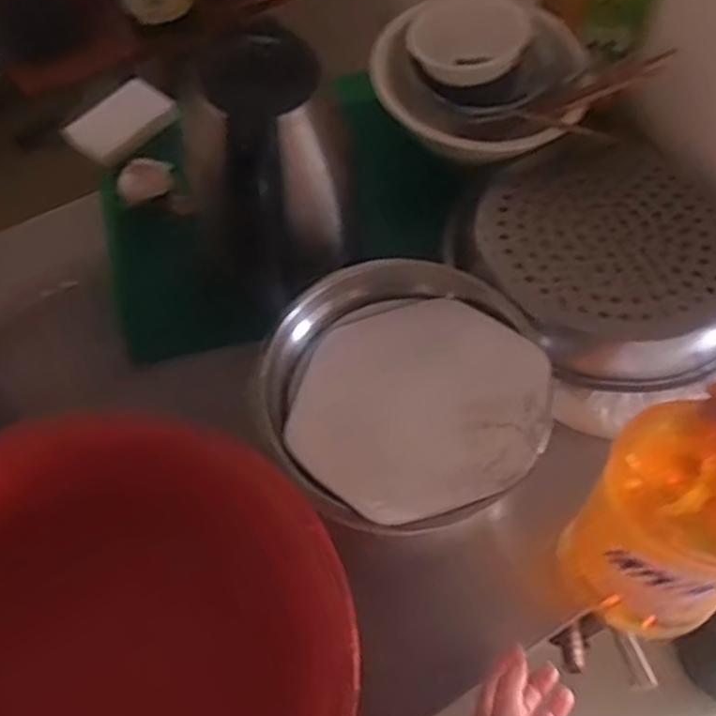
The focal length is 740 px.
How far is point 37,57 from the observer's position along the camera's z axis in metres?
1.010

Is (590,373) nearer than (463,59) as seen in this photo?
Yes

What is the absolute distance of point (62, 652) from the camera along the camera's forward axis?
0.468 meters

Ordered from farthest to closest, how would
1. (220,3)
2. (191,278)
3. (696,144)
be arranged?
1. (220,3)
2. (696,144)
3. (191,278)

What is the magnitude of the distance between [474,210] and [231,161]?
0.262 metres

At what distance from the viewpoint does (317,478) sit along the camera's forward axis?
0.569 metres

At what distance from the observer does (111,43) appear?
3.356ft

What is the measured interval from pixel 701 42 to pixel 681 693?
3.687ft

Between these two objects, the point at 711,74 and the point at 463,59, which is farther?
the point at 711,74

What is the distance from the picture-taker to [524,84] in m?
0.769

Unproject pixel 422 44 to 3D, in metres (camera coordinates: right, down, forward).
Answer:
(0.065, -0.304, 0.732)

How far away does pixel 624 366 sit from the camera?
61.1cm

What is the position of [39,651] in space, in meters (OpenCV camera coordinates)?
(-0.197, 0.183, 0.464)

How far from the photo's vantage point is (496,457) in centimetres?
54.4

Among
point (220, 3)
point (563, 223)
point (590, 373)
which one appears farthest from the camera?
point (220, 3)

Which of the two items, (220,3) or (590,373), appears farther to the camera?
(220,3)

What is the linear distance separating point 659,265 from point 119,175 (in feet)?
1.690

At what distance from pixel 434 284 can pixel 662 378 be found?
0.681ft

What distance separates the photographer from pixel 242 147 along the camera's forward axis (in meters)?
0.517

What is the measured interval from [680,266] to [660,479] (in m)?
0.288

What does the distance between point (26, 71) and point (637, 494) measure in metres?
0.945

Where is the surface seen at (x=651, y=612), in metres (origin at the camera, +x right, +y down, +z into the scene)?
(0.219, 0.189, 0.525)

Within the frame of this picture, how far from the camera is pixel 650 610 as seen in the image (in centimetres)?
52.6
